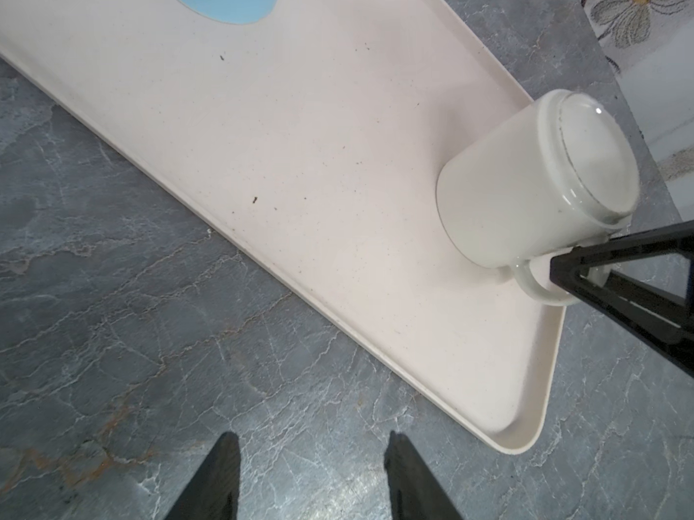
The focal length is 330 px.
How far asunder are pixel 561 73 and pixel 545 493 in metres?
0.38

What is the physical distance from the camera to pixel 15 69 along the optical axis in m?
0.13

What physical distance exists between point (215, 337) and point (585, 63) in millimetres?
501

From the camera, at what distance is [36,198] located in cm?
12.8

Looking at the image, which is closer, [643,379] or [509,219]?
[509,219]

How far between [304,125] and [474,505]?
0.24m

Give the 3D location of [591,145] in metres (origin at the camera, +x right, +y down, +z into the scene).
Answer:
(0.126, -0.056, 0.187)

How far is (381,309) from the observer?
199 mm

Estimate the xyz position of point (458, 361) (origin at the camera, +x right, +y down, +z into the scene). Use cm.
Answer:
(6.9, 6.1, 21.9)

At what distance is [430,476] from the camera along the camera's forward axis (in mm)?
79

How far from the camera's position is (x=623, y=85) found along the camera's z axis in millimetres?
524

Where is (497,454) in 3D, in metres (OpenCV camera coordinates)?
(0.093, 0.116, 0.220)

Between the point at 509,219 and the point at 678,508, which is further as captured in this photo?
the point at 678,508

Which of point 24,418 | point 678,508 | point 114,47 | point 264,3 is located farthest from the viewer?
point 678,508

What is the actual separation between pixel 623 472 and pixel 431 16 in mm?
374

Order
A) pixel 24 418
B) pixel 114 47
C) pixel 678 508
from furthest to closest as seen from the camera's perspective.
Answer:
pixel 678 508
pixel 114 47
pixel 24 418

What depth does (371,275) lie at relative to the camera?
7.92 inches

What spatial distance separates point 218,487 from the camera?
2.82 inches

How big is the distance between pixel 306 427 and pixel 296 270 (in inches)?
2.95

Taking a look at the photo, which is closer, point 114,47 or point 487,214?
point 114,47

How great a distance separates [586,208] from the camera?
0.18m

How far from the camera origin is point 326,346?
0.18m

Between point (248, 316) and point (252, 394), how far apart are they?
1.39 inches
